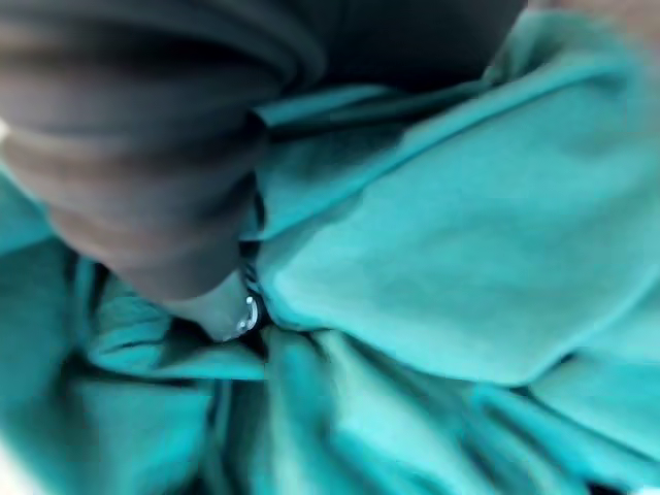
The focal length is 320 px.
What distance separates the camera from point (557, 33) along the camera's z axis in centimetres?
7.8

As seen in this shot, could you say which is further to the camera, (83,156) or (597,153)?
(597,153)

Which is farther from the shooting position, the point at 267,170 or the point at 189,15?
the point at 267,170

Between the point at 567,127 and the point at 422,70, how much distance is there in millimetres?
32

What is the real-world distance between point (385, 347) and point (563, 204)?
0.163 ft

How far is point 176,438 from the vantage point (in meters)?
0.081

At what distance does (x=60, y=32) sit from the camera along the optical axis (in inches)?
1.40

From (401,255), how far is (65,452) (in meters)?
0.084

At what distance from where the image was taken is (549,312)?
0.230ft

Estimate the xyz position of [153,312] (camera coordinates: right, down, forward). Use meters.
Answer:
(-0.041, 0.013, 0.083)

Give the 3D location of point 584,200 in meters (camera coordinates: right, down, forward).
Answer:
(0.056, -0.013, 0.068)

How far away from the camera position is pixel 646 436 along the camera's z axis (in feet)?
0.225

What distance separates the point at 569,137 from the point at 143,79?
0.258ft

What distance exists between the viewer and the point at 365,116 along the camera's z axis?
2.98 inches

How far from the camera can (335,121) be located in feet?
0.250

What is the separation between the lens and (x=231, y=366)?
0.087 meters

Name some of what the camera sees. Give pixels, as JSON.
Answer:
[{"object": "teal garment", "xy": [432, 257]}]
